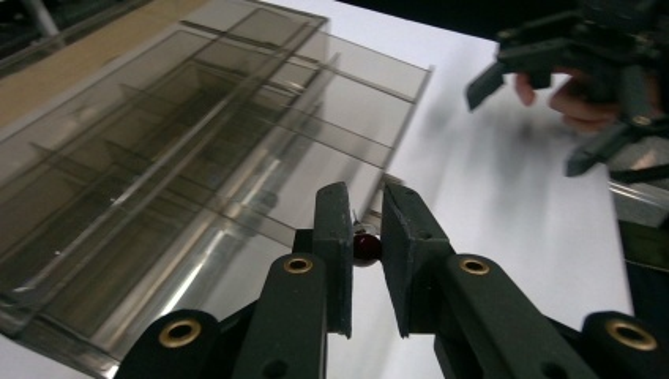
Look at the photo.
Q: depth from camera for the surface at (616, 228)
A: 276 mm
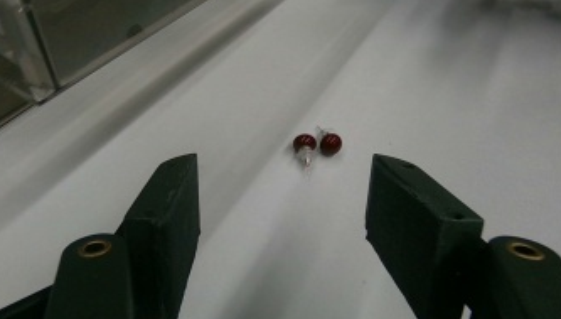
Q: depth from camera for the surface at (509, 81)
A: 253 mm
